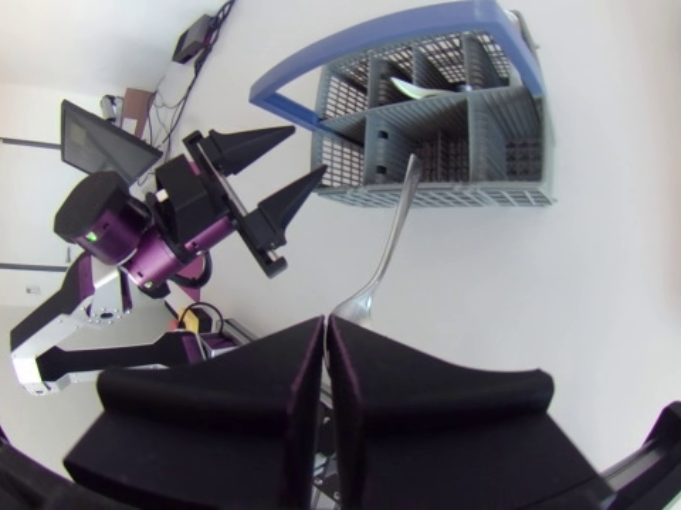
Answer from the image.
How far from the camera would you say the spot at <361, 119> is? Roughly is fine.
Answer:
29 cm
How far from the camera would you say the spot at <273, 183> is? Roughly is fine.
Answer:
55 cm
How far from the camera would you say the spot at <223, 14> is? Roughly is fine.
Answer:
76 cm
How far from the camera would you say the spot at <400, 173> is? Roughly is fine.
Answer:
32 cm
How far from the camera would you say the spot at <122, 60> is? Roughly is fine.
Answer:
118 cm
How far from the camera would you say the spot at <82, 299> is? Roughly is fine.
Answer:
22 cm
